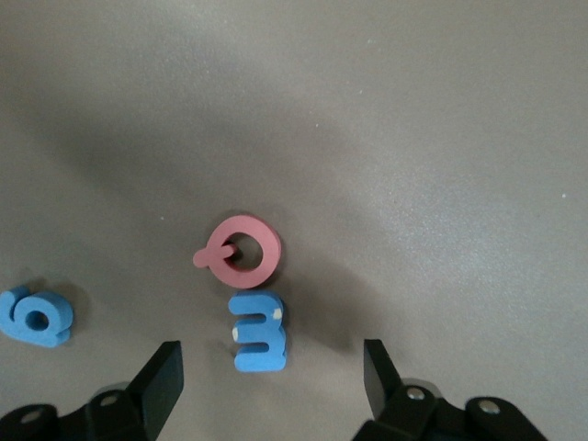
Input: Give me the depth of the blue foam letter at column 266, row 357. [meters]
Output: 0.162 m.
Input: In the eye-in-hand camera, how far vertically is the blue foam letter at column 266, row 357 from the gripper's approach line in meters?
Output: 0.002 m down.
